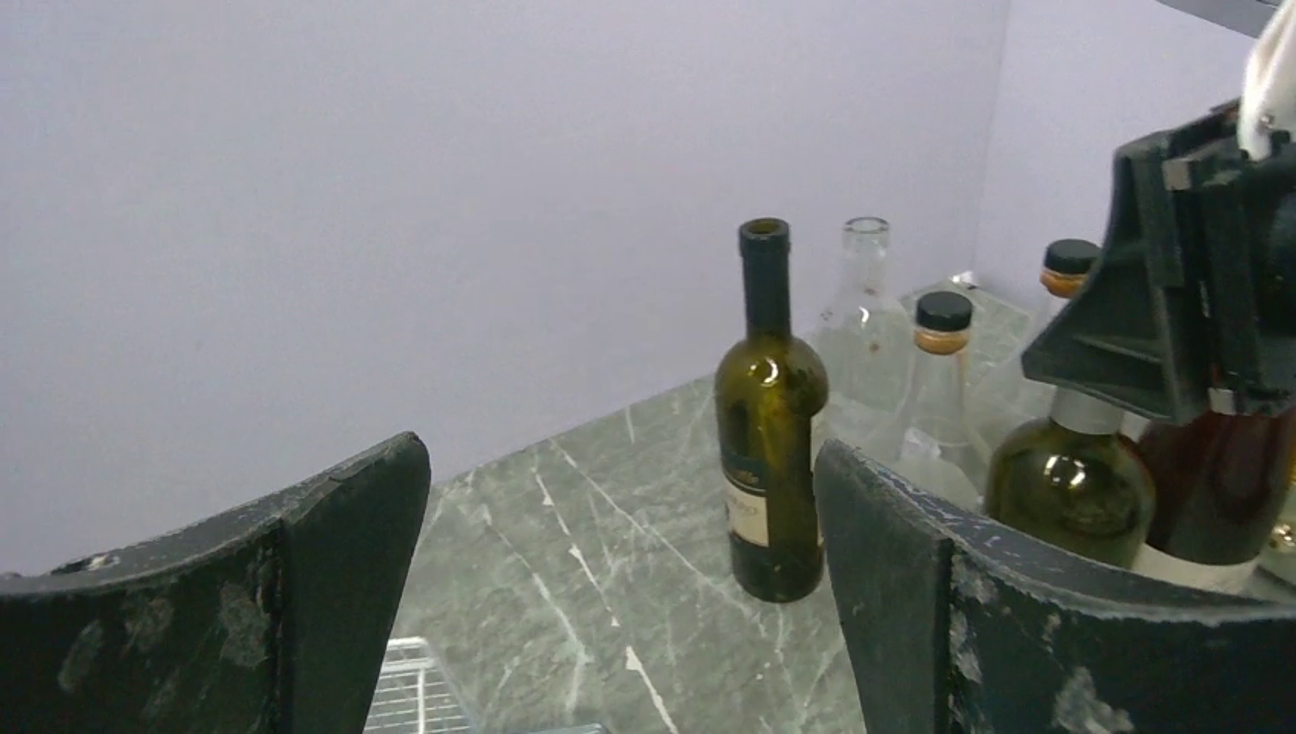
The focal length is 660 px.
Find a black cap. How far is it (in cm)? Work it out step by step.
Location: (942, 306)
Edge pixels: (917, 311), (972, 311)
Apparent size = 972 - 917 = 55 px
Physical size ≈ 2.7 cm
Depth = focal length * physical size / apparent size = 660 * 2.7 / 55 = 32.4 cm
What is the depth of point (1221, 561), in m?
0.36
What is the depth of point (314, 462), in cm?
61.9
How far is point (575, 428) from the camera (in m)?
0.72
